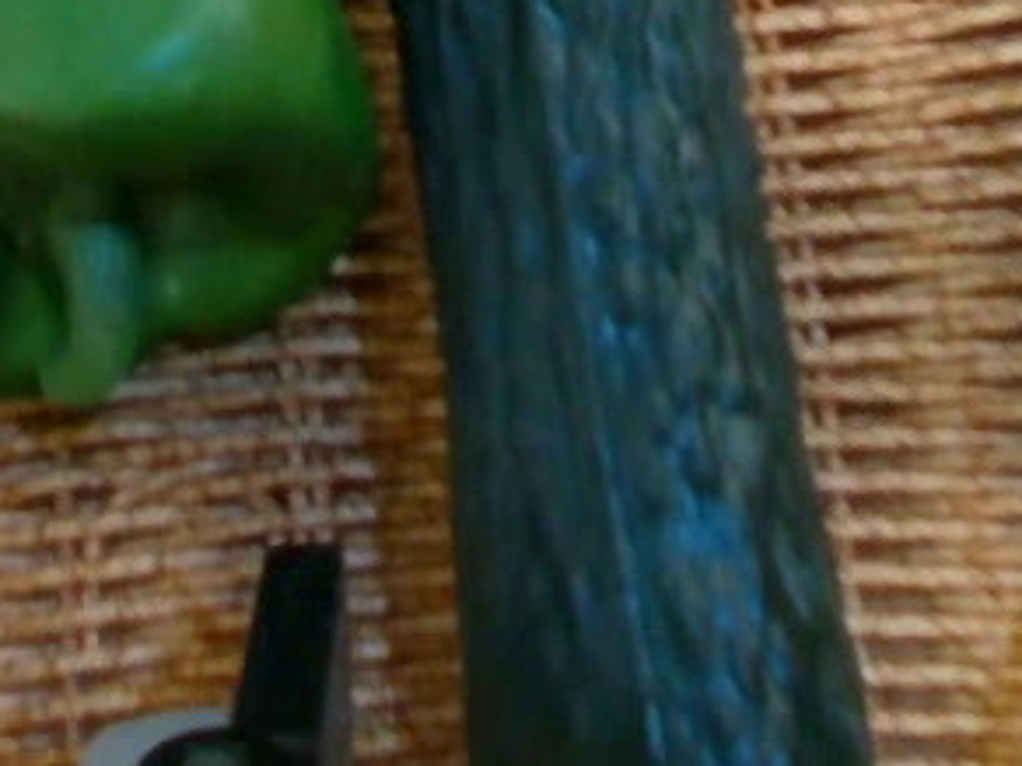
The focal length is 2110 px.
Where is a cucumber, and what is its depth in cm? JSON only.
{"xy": [666, 694], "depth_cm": 19.1}
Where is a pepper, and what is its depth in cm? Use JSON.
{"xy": [19, 96], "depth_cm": 19.3}
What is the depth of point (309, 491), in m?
0.244
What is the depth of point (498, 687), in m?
0.202
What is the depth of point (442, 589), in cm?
24.0
